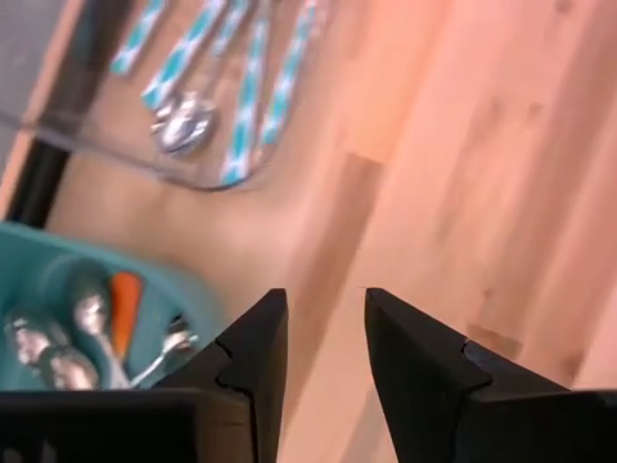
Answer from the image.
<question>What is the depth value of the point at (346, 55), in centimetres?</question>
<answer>about 30 centimetres</answer>
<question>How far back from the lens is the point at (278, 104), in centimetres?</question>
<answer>about 30 centimetres</answer>
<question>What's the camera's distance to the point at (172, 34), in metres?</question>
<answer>about 0.30 metres</answer>
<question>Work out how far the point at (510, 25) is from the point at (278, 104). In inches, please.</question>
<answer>about 7 inches</answer>
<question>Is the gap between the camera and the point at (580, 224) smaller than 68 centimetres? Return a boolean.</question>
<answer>true</answer>
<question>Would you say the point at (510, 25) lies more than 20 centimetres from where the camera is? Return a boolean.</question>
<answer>true</answer>
